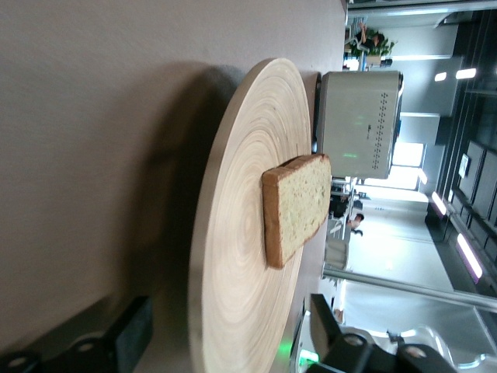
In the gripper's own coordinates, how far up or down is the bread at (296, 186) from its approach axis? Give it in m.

The TCP, moving up or down in the gripper's frame to center on the bread at (296, 186), needs to go 0.053 meters up.

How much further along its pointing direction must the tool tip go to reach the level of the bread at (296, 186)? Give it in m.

The approach depth from the fingertips to the bread at (296, 186) is about 0.143 meters.

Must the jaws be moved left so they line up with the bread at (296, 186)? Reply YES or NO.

NO

